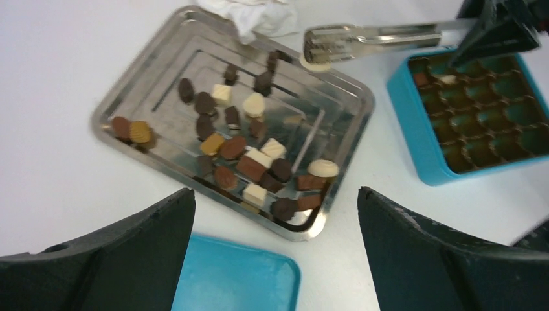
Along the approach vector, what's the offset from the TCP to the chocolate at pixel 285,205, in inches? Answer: 3.9 in
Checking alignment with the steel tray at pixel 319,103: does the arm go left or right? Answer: right
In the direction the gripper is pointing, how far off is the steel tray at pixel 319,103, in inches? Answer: 9.8 in
